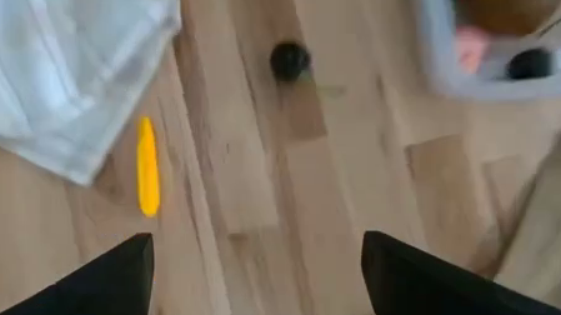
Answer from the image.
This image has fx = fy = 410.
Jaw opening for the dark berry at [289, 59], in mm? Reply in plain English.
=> The real width of the dark berry at [289, 59] is roughly 25 millimetres.
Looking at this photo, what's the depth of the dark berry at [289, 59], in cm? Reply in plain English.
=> The camera sees the dark berry at [289, 59] at a depth of 25.5 centimetres.
